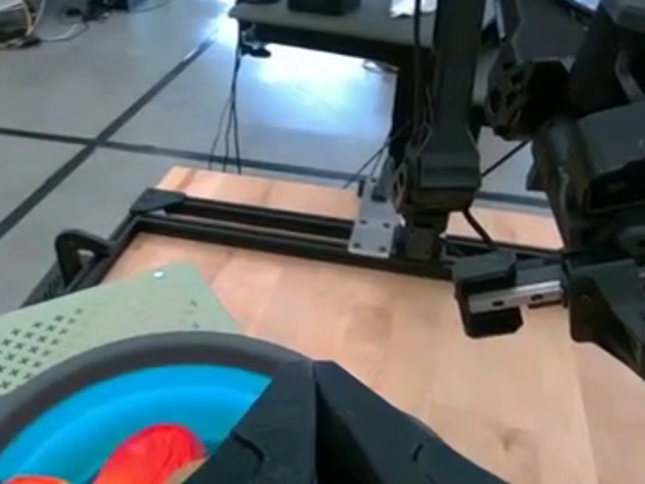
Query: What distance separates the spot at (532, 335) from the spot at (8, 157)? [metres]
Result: 2.77
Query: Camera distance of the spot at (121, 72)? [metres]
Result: 3.74
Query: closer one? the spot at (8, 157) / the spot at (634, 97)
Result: spot at (634, 97)
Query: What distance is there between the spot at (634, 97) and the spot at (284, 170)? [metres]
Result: 2.45
